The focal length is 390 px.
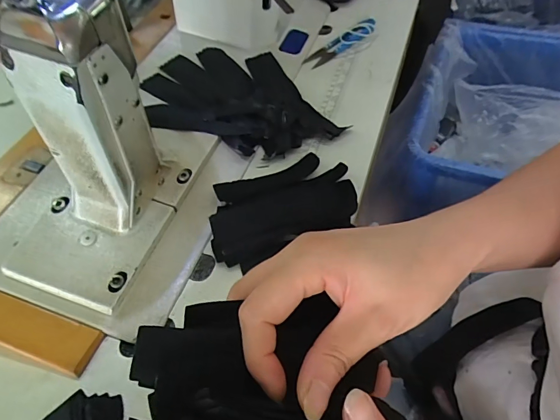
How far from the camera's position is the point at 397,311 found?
7.39 inches

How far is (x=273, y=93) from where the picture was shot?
1.387ft

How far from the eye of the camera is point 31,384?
0.27 m

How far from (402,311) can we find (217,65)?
37.8 cm

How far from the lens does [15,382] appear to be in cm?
27.7

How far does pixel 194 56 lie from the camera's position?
47.2 centimetres

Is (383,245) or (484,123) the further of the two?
(484,123)

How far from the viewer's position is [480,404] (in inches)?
13.14

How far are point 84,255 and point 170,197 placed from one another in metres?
0.08

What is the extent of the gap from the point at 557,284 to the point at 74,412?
1.020 feet

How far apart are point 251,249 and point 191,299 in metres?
0.06

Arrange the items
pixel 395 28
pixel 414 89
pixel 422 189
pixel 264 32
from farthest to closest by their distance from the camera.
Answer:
pixel 414 89 > pixel 422 189 > pixel 395 28 > pixel 264 32

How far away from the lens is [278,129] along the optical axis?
400 millimetres

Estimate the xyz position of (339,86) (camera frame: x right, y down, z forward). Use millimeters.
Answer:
(69, -144, 449)

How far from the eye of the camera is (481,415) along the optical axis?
330mm

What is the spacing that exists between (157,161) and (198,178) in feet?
0.15

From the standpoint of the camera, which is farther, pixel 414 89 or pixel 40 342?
pixel 414 89

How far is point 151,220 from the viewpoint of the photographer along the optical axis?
33.2 cm

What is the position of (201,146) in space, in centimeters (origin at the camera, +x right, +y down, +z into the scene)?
(-7.8, -6.4, 38.6)

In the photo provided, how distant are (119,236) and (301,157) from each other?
18.3cm

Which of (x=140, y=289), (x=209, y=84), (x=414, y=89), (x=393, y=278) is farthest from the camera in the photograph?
(x=414, y=89)

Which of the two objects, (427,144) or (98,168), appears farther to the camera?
(427,144)

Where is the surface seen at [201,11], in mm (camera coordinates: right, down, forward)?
(-95, -241, 469)
